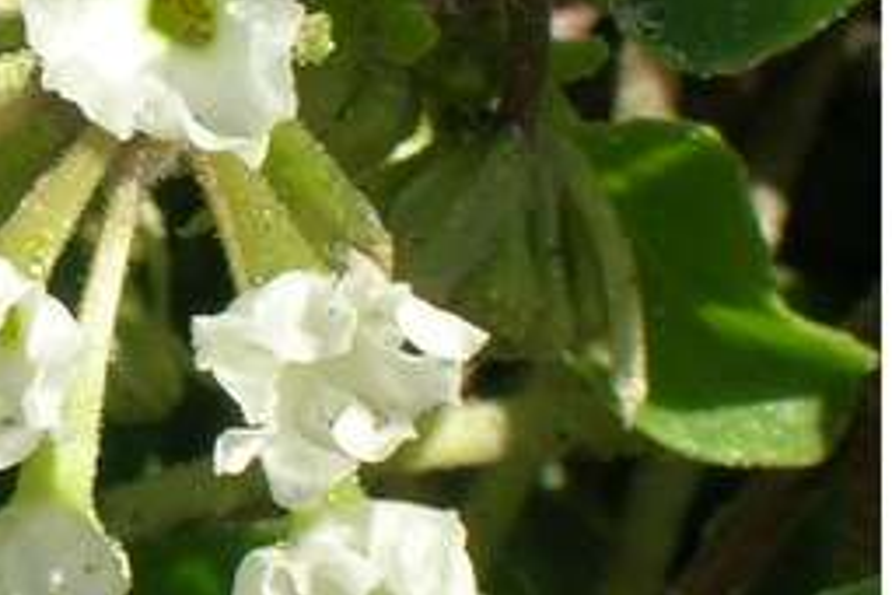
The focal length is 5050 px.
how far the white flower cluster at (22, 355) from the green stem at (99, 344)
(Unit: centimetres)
0.5 cm
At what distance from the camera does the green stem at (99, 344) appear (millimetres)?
144 mm
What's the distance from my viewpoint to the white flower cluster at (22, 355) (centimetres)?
14.0 cm
